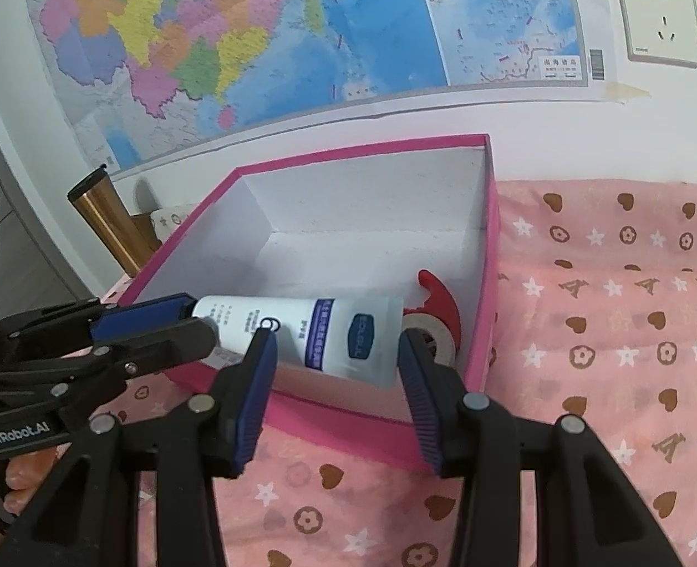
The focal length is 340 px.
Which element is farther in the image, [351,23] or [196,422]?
[351,23]

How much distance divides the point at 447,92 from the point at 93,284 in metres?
1.60

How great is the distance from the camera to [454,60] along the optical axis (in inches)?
9.50

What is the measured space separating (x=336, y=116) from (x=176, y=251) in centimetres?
21.9

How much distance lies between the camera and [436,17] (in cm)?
21.6

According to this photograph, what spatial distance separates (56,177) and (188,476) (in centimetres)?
118.7

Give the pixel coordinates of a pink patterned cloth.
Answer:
[626, 348]

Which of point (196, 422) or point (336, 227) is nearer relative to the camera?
point (196, 422)

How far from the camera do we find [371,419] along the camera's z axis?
0.13 meters

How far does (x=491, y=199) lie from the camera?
0.637 ft

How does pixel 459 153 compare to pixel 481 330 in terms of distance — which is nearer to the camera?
pixel 481 330

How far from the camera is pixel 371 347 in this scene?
0.12 meters

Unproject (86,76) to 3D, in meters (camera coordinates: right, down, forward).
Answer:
(-0.484, -0.369, 0.400)

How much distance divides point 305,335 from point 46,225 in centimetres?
154.0

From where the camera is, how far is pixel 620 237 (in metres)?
0.26

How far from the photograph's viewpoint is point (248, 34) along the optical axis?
0.28 m

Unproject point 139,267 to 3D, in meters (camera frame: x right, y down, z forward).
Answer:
(-0.367, -0.021, 0.520)

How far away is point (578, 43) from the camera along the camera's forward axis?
18.0cm
